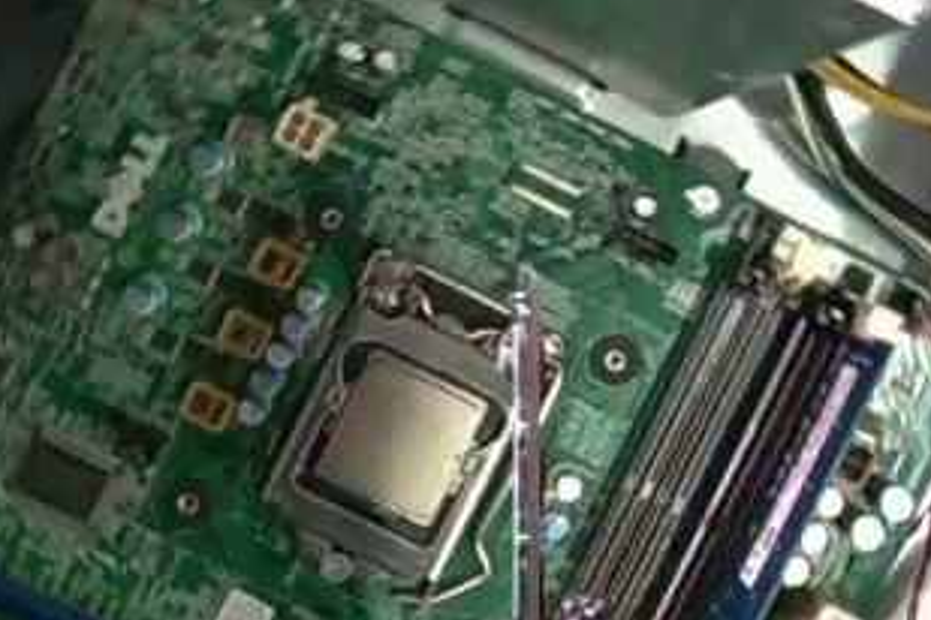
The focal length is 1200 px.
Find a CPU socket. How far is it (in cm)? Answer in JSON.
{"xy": [393, 458], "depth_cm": 27.6}
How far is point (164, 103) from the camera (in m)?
0.282
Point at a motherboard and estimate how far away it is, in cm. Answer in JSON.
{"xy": [173, 519], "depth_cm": 28.1}
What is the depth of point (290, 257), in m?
0.277
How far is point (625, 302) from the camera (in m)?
0.284
